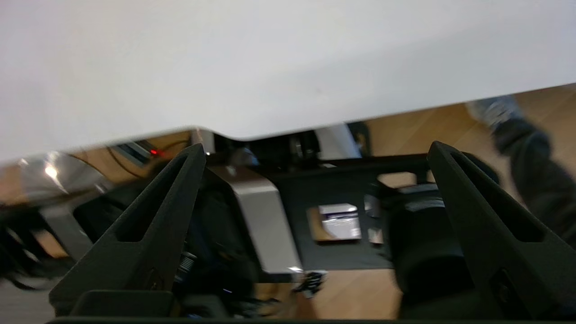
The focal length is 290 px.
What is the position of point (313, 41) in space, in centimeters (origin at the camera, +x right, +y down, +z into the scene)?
(2.5, -12.3, 28.9)

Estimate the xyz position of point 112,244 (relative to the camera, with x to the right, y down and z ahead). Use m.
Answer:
(-0.045, 0.020, 0.074)

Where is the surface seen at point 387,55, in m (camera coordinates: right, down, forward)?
(0.098, -0.109, 0.286)

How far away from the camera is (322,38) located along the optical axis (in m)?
0.29

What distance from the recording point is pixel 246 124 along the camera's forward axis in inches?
13.05

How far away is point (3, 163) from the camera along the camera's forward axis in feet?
1.33

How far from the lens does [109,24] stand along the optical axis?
306 mm

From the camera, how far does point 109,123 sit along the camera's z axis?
35.4 centimetres

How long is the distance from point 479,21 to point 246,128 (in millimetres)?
250

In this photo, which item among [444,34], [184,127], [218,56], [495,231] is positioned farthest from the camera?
[184,127]

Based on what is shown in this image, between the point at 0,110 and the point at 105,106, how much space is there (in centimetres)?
14.8

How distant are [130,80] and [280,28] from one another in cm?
18.2

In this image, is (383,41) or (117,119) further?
(117,119)

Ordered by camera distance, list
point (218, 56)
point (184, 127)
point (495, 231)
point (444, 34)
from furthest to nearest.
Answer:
point (184, 127)
point (218, 56)
point (444, 34)
point (495, 231)

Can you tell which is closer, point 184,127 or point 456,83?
point 456,83

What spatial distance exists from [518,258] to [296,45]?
0.27 meters

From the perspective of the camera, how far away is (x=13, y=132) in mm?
379

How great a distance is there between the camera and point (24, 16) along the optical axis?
314 millimetres

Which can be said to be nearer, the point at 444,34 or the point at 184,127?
the point at 444,34

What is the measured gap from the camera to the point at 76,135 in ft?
1.21

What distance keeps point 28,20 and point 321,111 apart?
334mm

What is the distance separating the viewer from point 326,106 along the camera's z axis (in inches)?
12.32

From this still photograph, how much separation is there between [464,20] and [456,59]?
0.109ft
